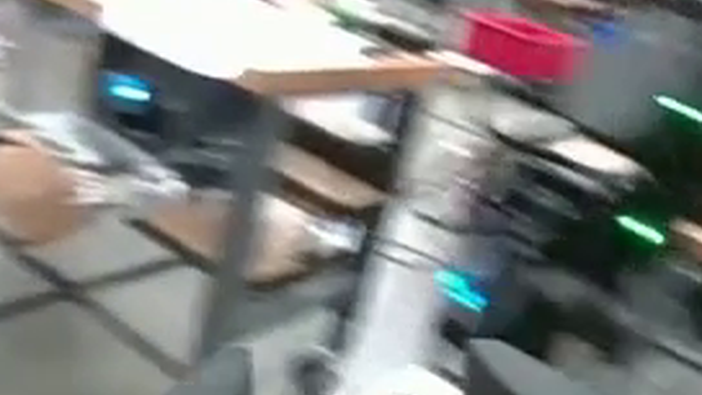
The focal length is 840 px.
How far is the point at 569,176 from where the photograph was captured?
1.628 feet

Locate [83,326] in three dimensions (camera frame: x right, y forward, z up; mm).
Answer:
(-800, 2428, -385)

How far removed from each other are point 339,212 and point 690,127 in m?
1.589

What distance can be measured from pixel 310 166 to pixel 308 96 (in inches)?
18.32

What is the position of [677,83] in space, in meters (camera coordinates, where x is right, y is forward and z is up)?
(0.165, 0.441, 0.057)

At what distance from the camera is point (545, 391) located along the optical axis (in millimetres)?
88

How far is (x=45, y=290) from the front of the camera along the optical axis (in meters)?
2.565

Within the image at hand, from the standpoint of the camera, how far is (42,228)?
7.409ft

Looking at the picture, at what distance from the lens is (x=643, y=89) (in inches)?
17.68

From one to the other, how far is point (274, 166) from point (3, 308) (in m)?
1.217

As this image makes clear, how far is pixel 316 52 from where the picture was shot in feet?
5.544

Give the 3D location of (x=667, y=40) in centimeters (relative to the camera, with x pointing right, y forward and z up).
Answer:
(16.5, 45.5, 8.2)

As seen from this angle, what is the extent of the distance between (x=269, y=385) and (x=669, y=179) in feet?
6.572

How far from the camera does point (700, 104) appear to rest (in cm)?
45.0

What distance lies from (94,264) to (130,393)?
725 millimetres

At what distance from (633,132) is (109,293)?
2393 millimetres

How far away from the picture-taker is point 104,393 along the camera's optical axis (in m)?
2.174

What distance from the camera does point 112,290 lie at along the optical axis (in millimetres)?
2653
